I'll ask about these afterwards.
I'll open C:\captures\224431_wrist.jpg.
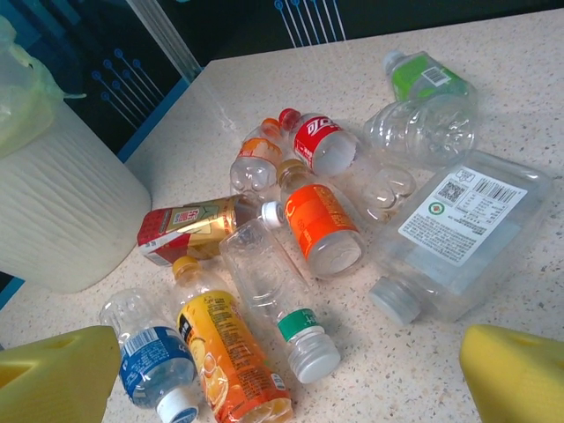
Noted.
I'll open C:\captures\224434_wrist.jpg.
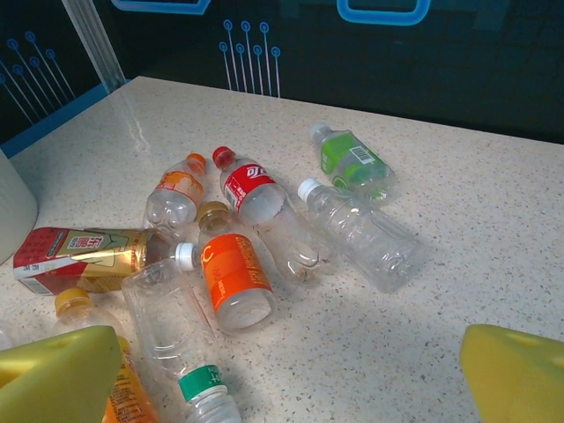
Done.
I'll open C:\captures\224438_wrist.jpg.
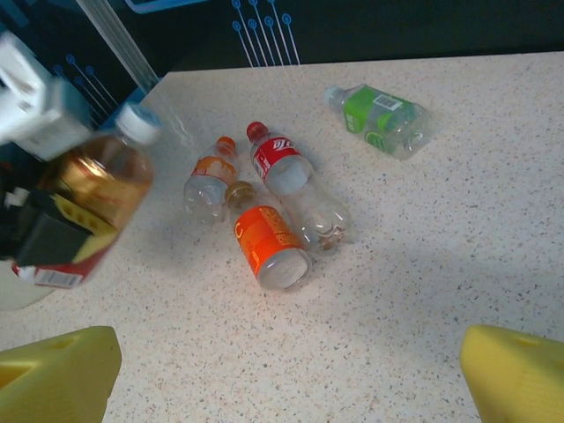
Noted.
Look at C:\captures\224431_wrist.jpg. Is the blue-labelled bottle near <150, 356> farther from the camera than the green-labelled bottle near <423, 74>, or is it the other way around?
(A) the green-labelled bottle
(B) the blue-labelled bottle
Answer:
(A) the green-labelled bottle
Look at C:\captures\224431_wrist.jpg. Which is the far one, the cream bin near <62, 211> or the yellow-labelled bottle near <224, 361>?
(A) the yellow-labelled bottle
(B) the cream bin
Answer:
(B) the cream bin
